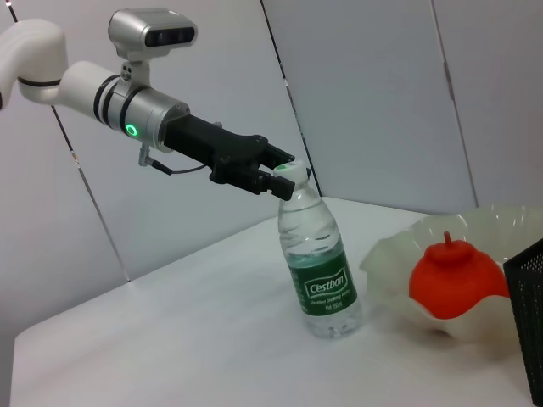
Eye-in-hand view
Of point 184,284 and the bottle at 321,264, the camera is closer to the bottle at 321,264.
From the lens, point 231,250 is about 89.4 centimetres away.
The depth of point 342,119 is 85.6 centimetres.
